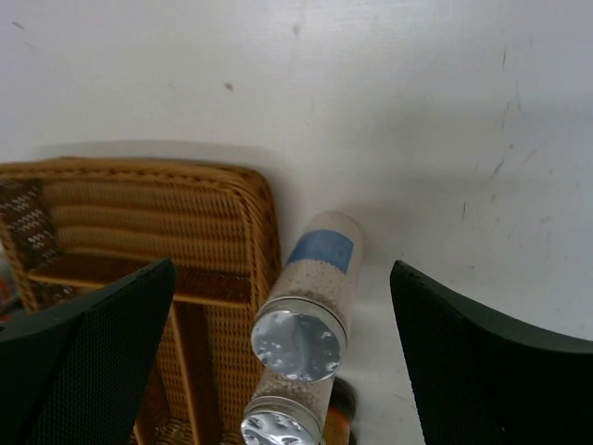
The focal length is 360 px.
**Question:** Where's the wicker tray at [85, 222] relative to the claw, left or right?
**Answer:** left

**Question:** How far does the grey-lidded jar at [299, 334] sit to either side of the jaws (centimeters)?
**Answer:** 0.8 to the right

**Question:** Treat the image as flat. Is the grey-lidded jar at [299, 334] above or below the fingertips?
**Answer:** below

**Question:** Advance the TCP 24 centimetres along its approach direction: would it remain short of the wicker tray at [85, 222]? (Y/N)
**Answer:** N

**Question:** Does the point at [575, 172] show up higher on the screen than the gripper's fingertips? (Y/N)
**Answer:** Y

